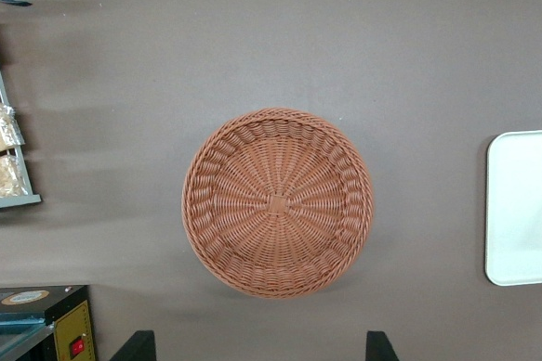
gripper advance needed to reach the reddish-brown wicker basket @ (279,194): 0.44 metres
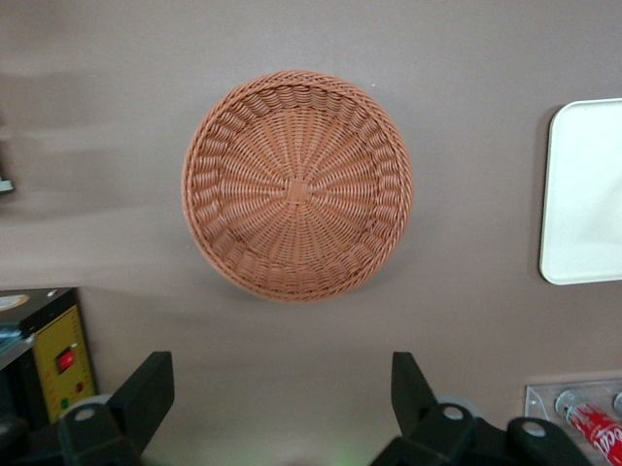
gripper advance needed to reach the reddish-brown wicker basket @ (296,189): 0.37 metres
